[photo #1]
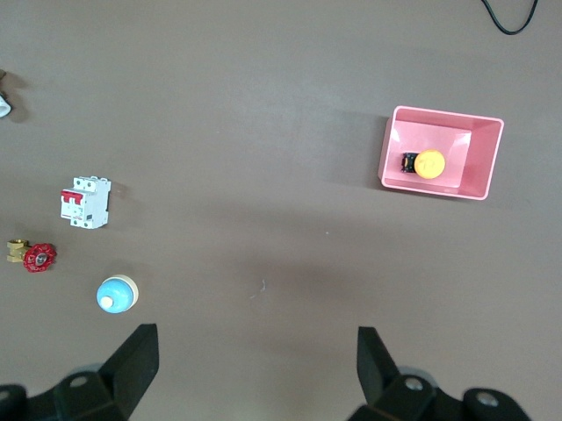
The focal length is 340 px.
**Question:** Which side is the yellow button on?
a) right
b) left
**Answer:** a

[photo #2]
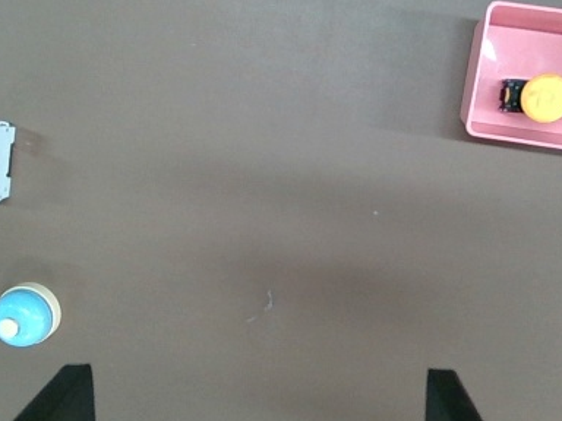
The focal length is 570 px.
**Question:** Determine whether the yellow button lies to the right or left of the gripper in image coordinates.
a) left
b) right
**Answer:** b

